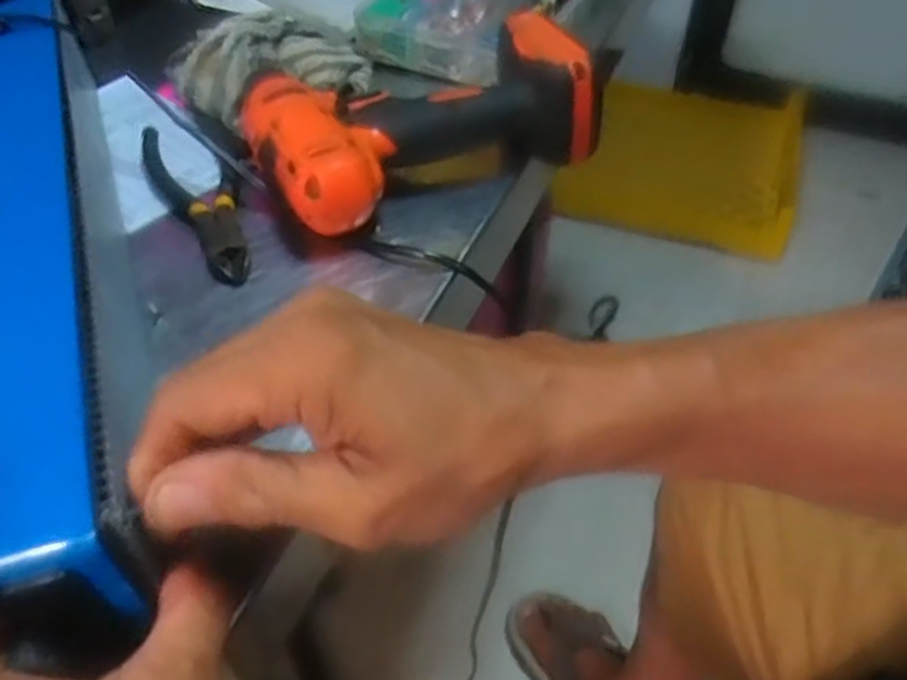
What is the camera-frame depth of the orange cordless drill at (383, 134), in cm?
44.1
